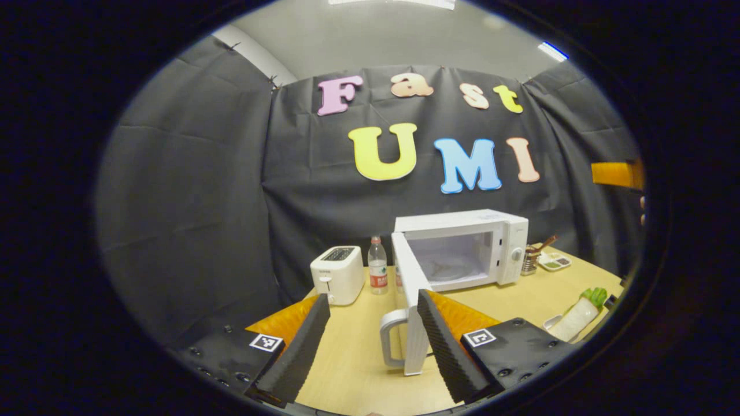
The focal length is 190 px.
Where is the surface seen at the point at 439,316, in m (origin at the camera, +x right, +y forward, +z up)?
(0.045, 0.094, -0.077)

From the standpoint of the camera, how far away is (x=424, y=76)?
85.3 cm

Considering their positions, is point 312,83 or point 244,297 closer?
point 244,297

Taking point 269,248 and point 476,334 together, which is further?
point 269,248

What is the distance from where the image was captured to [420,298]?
0.464 feet

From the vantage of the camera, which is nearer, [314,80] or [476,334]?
[476,334]

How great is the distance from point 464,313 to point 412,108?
1.081 m

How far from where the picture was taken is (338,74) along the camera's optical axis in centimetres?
93.6

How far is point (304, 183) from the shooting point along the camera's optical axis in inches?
34.91

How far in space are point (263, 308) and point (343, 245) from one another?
1.891 ft

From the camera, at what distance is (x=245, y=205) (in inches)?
29.18

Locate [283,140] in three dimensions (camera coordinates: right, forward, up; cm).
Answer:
(-49.1, 90.2, 45.8)

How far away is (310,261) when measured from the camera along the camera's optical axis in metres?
0.934

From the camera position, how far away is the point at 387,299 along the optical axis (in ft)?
1.883

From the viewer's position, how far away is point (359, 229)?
87.9 centimetres

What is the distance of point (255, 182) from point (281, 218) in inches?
10.38

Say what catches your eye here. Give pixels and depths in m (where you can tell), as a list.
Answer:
- light wood-grain table (358, 370)
- microwave door (411, 300): 0.176 m
- white toaster (337, 274): 0.528 m
- clear bottle (378, 273)
- white microwave oven (462, 245): 0.694 m

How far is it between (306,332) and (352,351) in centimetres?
39.6
